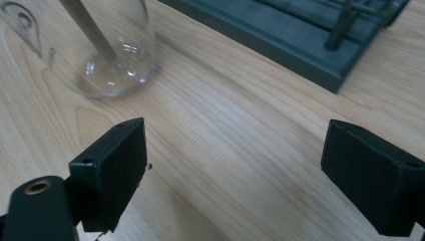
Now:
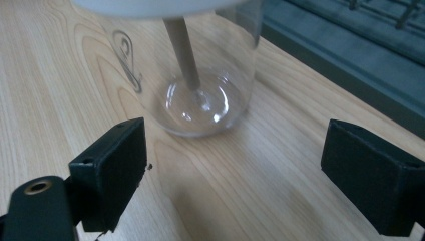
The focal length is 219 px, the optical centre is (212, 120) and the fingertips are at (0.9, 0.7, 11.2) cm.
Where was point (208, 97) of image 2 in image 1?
[124, 66]
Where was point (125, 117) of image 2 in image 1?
[49, 93]
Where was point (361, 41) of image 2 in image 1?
[253, 3]
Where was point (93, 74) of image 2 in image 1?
[17, 60]
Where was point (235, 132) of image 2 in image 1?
[147, 90]
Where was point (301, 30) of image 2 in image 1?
out of view
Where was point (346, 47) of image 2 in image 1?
[241, 9]
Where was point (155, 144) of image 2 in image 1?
[77, 110]
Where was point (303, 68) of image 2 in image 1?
[210, 32]
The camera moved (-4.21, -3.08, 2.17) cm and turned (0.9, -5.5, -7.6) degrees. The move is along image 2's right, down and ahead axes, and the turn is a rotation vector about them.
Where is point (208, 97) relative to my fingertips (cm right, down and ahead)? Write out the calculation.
Match in image 1: (124, 66)
Lens distortion: small
Without the rotation = (124, 66) rotated by (-0.9, 5.5, 7.6) degrees = (155, 62)
Disparity in x = 155 - 208 = -53 px
Pixels from centre = 155 - 212 = -57 px
Depth = (focal length * move right - pixels from centre * move ahead) / disparity = (219 * (-4.21) - (-57) * 2.17) / (-53) = (-921.99 - (-123.69)) / (-53) = -798.3 / (-53) = 15.1 cm
Right of the camera = (x - centre x) * depth / focal length = (208 - 212) * 15.1 / 219 = -0.3 cm
Down from the camera = (y - centre y) * depth / focal length = (97 - 120) * 15.1 / 219 = -1.6 cm
Offset = (right, down, depth) - fingertips = (-0.3, -1.6, 15.1) - (0.9, 0.7, 11.2) = (-1.2, -2.3, 3.9) cm
Between the fingers? no
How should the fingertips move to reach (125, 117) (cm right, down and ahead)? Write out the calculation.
Match in image 1: (49, 93)
Lens distortion: small
Without the rotation = (49, 93) rotated by (-0.9, 5.5, 7.6) degrees = (84, 79)
Disparity in x = 84 - 125 = -41 px
Pixels from centre = 84 - 212 = -128 px
Depth = (focal length * move right - pixels from centre * move ahead) / disparity = (219 * (-4.21) - (-128) * 2.17) / (-41) = (-921.99 - (-277.76)) / (-41) = -644.23 / (-41) = 15.7 cm
Right of the camera = (x - centre x) * depth / focal length = (125 - 212) * 15.7 / 219 = -6.2 cm
Down from the camera = (y - centre y) * depth / focal length = (117 - 120) * 15.7 / 219 = -0.2 cm
Offset = (right, down, depth) - fingertips = (-6.2, -0.2, 15.7) - (0.9, 0.7, 11.2) = (-7.1, -0.9, 4.5) cm
Between the fingers? no
